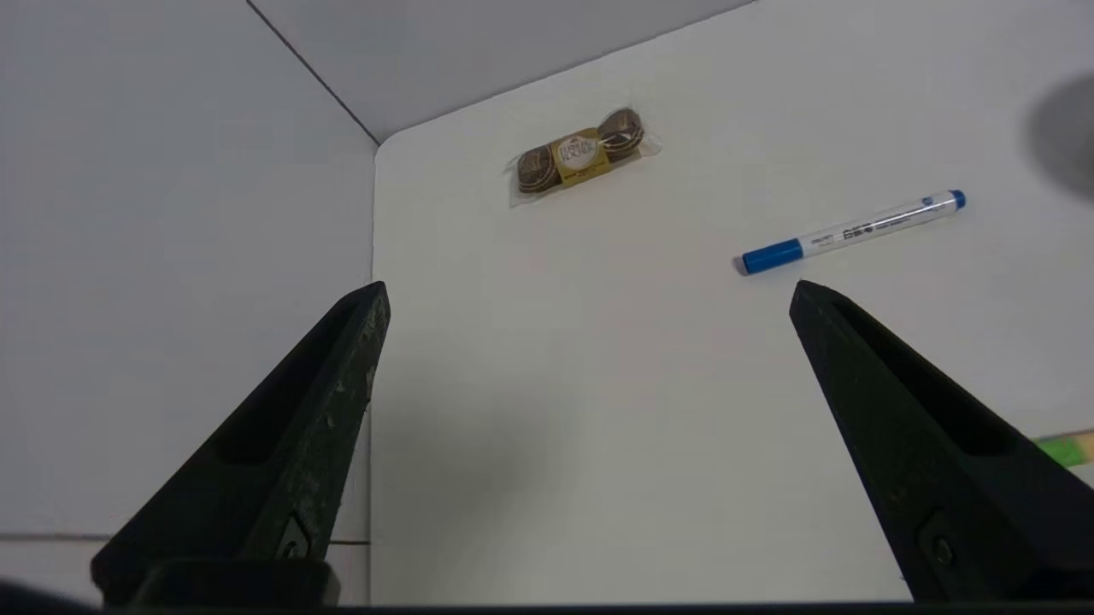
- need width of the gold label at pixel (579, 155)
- 4.1cm
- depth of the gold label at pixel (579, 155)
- 45.5cm
